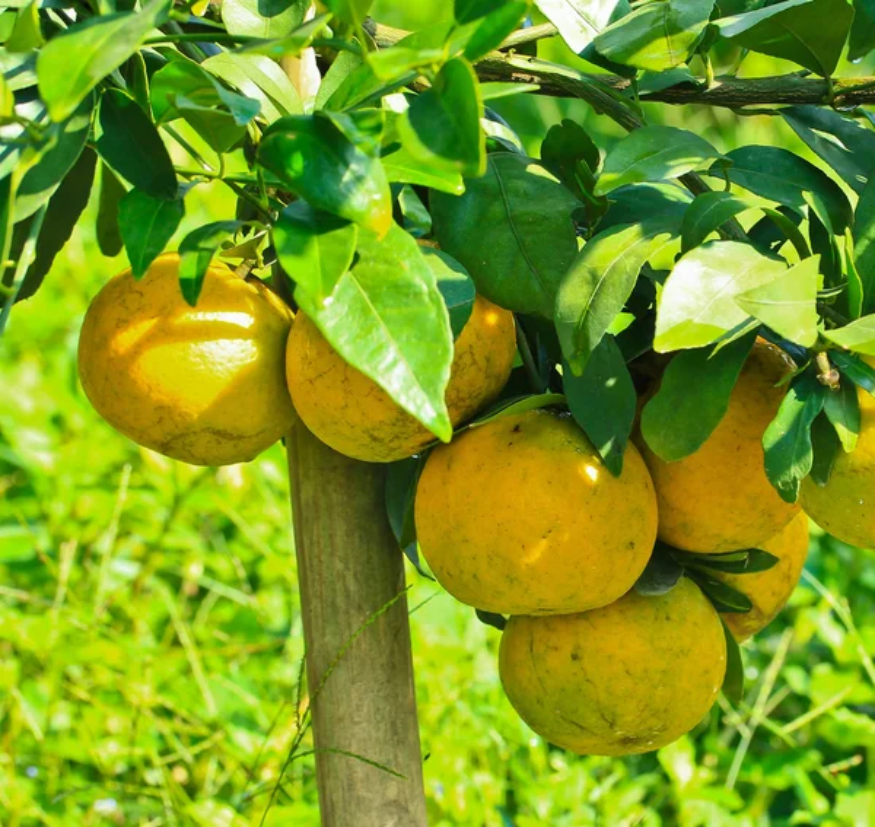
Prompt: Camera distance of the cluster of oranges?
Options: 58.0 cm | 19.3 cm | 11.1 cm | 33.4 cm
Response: 58.0 cm

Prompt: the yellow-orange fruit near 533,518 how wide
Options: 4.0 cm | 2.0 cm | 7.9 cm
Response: 7.9 cm

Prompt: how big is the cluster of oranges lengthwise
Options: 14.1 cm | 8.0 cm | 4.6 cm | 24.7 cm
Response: 24.7 cm

